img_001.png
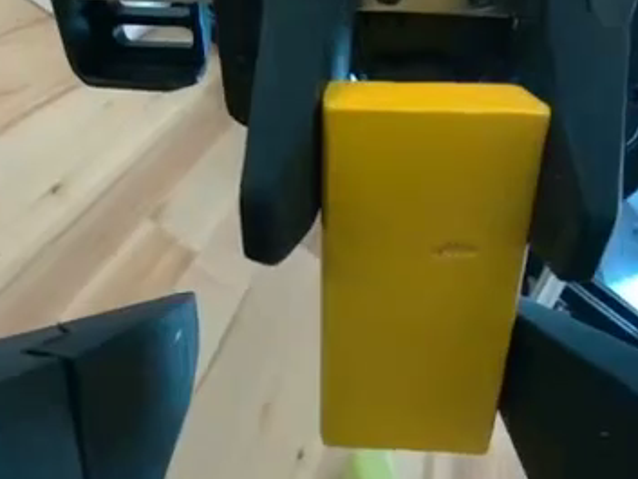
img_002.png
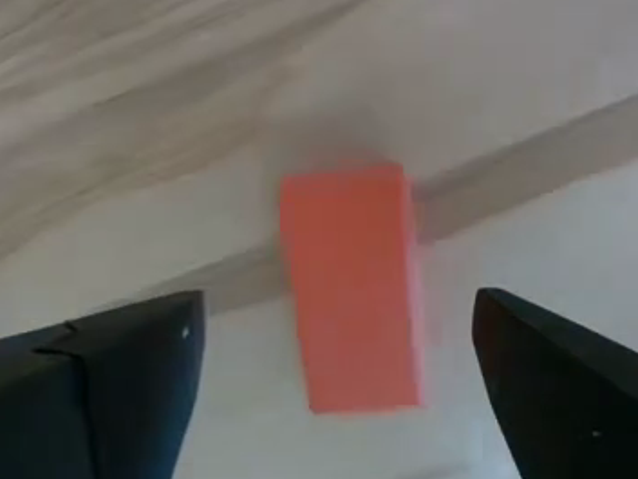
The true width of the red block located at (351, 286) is 3 cm.
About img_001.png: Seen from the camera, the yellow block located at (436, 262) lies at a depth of 9 cm.
